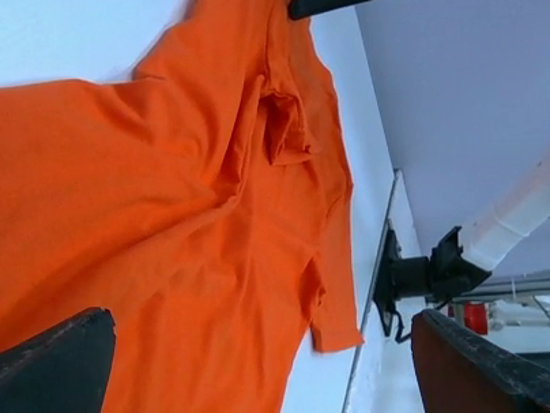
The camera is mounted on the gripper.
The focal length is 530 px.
What distance is the point at 93,243 from the camera at in cm?
24.3 cm
Which one is deeper in the image, the orange cloth at 119,211 or the point at 485,18?
The point at 485,18
Please tell me the depth of the point at 7,297 as seen from the camera. Answer in cm.
19.7 cm
Work out how far the point at 464,192 is from the camera's viewpoint. Answer in cm.
104.2 cm
Distance from the point at 159,146 to the orange cloth at 119,211 in cm?
5.4 cm
Please compute the straight-line distance between the point at 464,192 and the point at 485,18. Answer in cm.
32.0 cm
From the camera's point of view, which is nearer: the point at 210,329 or the point at 415,340?
The point at 415,340
